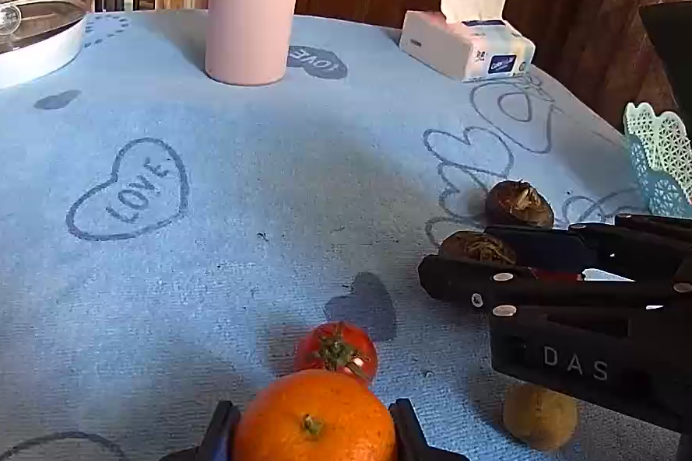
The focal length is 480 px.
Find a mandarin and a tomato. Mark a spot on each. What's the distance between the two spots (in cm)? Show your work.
Mandarin: at (314, 452), depth ~ 9.3 cm
Tomato: at (335, 351), depth ~ 14.7 cm
Difference across the image ~ 1.5 cm
Depth difference = 14.7 - 9.3 = 5.4 cm
Total distance = sqrt(difference across the image**2 + depth difference**2) = sqrt(1.5**2 + 5.4**2) = 5.6 cm
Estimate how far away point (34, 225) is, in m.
0.194
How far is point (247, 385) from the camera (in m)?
0.162
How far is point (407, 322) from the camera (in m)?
0.195
